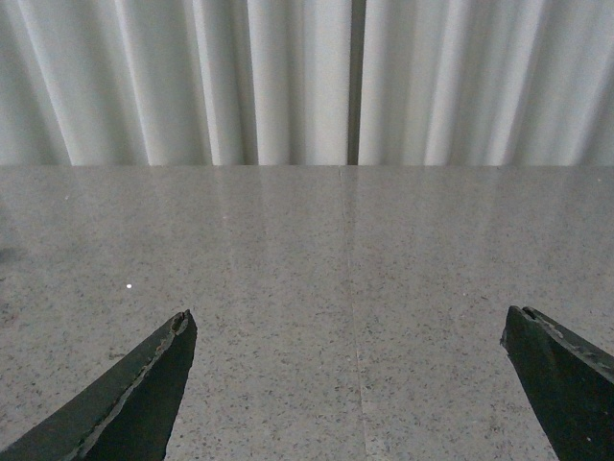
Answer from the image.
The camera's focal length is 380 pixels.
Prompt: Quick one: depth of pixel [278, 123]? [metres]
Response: 0.670 m

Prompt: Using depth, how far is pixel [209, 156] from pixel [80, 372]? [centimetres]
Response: 52.5 cm

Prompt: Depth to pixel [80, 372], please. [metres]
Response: 0.284 m

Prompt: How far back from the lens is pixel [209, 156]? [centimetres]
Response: 74.2 cm

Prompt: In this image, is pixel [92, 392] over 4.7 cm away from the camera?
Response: yep

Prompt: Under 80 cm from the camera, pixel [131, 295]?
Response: yep

